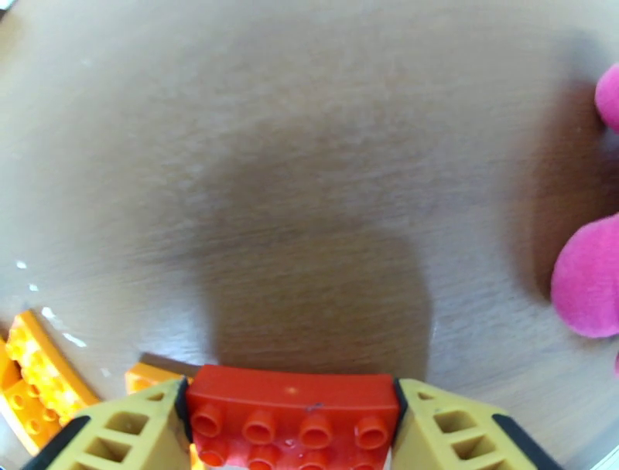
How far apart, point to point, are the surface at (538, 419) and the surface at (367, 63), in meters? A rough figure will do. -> approximately 0.17 m
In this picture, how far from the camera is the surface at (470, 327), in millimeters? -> approximately 97 mm
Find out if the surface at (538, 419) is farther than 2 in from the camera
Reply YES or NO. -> YES
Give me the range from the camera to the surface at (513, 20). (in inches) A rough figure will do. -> approximately 3 in
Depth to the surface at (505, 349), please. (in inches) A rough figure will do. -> approximately 4 in
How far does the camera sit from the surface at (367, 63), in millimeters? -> approximately 88 mm
